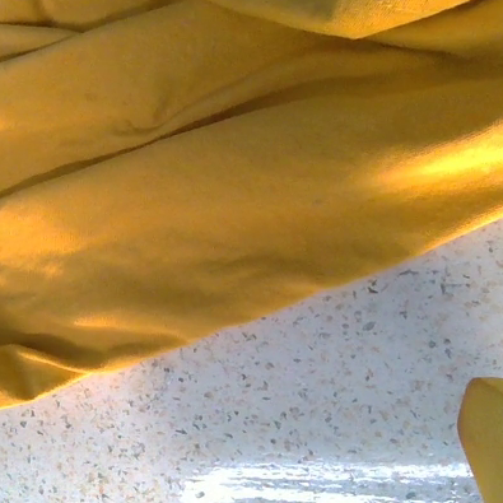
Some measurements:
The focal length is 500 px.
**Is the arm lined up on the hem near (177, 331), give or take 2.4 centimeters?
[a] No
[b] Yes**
a

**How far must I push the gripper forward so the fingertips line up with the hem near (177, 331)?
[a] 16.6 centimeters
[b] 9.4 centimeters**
b

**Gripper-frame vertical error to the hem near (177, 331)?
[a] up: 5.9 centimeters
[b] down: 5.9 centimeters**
b

